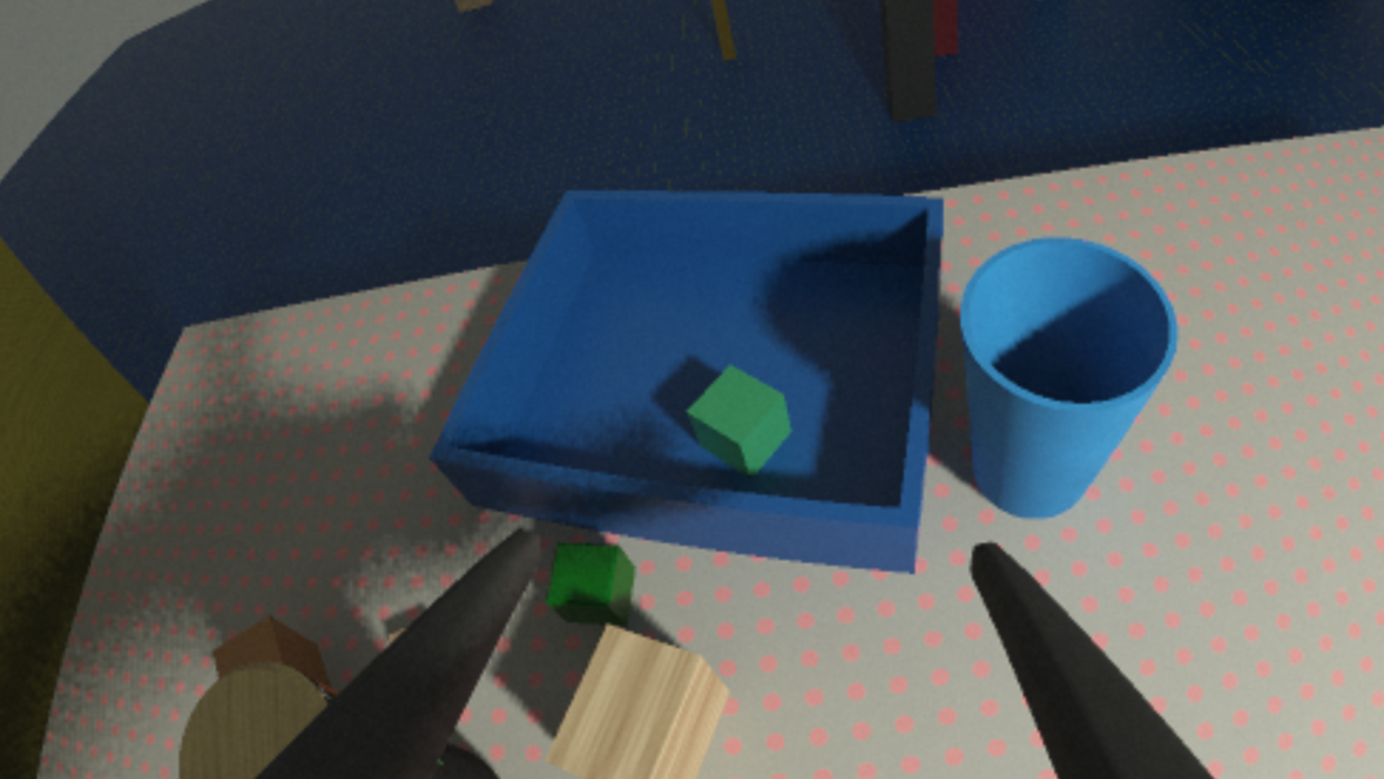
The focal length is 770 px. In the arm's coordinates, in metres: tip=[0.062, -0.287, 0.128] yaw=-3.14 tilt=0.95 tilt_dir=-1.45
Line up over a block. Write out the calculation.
Block: pixel (640, 715)
Going straight down, the gripper lands at: (810, 694)
Error right in the image ≈ -0.051 m
Error up in the image ≈ -0.020 m
Image right, in the arm's axes = (cos(yaw), sin(yaw)) = (cos(-3.14), sin(-3.14)) = (-1.000, -0.002)
Image up, in the arm's axes = (-sin(yaw), cos(yaw)) = (0.002, -1.000)
Move = error right · image right + error up · image up = -0.051 · (-1.000, -0.002) + (-0.020) · (0.002, -1.000) = (0.051, 0.020) m
New position = tip + move = (0.062, -0.287) + (0.051, 0.020) = (0.113, -0.267) m
Length of the move = √(0.051² + 0.020²) = 0.055 m
Lined up already (within 0.02 m)? 0.055 ≥ 0.02, so no
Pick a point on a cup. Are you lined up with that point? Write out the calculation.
Cup: pixel (1058, 351)
Going straight down, the gripper lands at: (810, 694)
Error right in the image ≈ 0.110 m
Error up in the image ≈ 0.122 m
Image right, in the arm's axes = (cos(yaw), sin(yaw)) = (cos(-3.14), sin(-3.14)) = (-1.000, -0.002)
Image up, in the arm's axes = (-sin(yaw), cos(yaw)) = (0.002, -1.000)
Move = error right · image right + error up · image up = 0.110 · (-1.000, -0.002) + 0.122 · (0.002, -1.000) = (-0.110, -0.122) m
New position = tip + move = (0.062, -0.287) + (-0.110, -0.122) = (-0.048, -0.409) m
Length of the move = √((-0.110)² + (-0.122)²) = 0.164 m
Lined up (within 0.02 m)? 0.164 ≥ 0.02, so no
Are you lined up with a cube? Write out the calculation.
Cube: pixel (592, 584)
Going straight down, the gripper lands at: (810, 694)
Error right in the image ≈ -0.084 m
Error up in the image ≈ 0.038 m
Image right, in the arm's axes = (cos(yaw), sin(yaw)) = (cos(-3.14), sin(-3.14)) = (-1.000, -0.002)
Image up, in the arm's axes = (-sin(yaw), cos(yaw)) = (0.002, -1.000)
Move = error right · image right + error up · image up = -0.084 · (-1.000, -0.002) + 0.038 · (0.002, -1.000) = (0.084, -0.038) m
New position = tip + move = (0.062, -0.287) + (0.084, -0.038) = (0.146, -0.325) m
Length of the move = √(0.084² + (-0.038)²) = 0.092 m
Lined up (within 0.02 m)? 0.092 ≥ 0.02, so no
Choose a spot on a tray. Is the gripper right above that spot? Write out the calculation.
Tray: pixel (669, 328)
Going straight down, the gripper lands at: (810, 694)
Error right in the image ≈ -0.073 m
Error up in the image ≈ 0.190 m
Image right, in the arm's axes = (cos(yaw), sin(yaw)) = (cos(-3.14), sin(-3.14)) = (-1.000, -0.002)
Image up, in the arm's axes = (-sin(yaw), cos(yaw)) = (0.002, -1.000)
Move = error right · image right + error up · image up = -0.073 · (-1.000, -0.002) + 0.190 · (0.002, -1.000) = (0.073, -0.190) m
New position = tip + move = (0.062, -0.287) + (0.073, -0.190) = (0.135, -0.477) m
Length of the move = √(0.073² + (-0.190)²) = 0.204 m
Lined up (within 0.02 m)? 0.204 ≥ 0.02, so no
